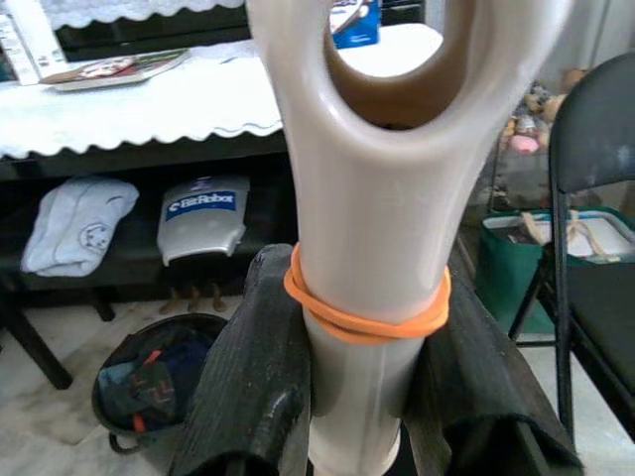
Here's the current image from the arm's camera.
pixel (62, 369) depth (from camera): 102.5 centimetres
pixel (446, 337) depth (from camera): 6.2 centimetres
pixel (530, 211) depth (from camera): 102.9 centimetres
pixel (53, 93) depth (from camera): 68.1 centimetres
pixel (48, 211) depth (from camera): 78.8 centimetres
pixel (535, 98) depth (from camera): 110.8 centimetres
